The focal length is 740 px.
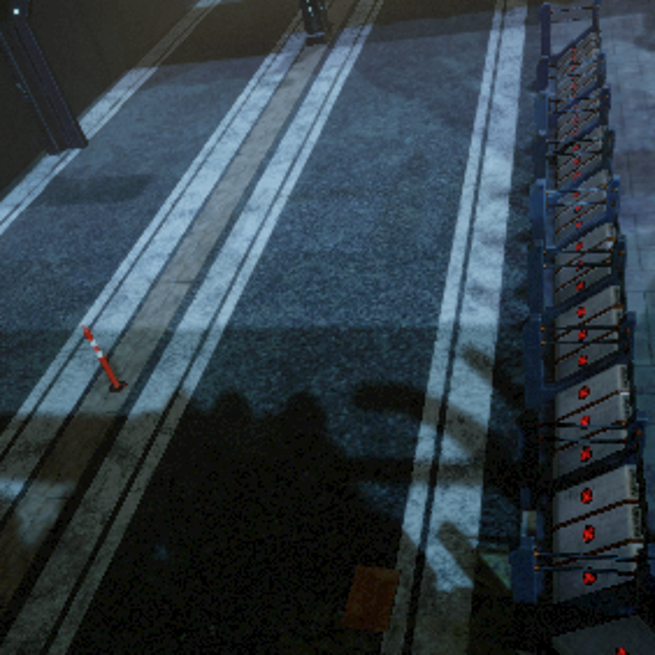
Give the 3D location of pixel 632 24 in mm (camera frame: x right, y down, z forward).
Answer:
(6074, -5971, 14534)

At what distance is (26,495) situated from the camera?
821cm

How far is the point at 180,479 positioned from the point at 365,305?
3211mm

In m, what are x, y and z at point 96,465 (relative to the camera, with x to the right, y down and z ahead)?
(-2.54, 1.55, 8.39)

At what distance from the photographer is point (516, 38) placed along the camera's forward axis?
15174mm

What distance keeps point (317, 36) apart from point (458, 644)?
14335mm

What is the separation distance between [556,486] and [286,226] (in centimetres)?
639

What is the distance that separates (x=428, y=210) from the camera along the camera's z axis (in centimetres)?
1092

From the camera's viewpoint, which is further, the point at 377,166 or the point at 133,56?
the point at 133,56

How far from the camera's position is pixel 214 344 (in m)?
9.55

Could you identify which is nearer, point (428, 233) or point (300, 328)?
point (300, 328)

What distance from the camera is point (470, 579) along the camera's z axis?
6.29m

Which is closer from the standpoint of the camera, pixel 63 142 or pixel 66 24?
pixel 63 142

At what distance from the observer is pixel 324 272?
10.3 m

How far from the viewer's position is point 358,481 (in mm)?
7369

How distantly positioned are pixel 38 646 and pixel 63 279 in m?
6.14

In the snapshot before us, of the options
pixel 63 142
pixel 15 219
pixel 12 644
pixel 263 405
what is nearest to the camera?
pixel 12 644

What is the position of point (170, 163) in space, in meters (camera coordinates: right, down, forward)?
(-2.82, -2.97, 13.94)

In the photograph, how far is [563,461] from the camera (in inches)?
259

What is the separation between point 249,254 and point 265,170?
8.47ft

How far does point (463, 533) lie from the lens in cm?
666

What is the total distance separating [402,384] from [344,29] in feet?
39.9

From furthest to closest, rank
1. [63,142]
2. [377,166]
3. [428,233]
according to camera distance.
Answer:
[63,142], [377,166], [428,233]
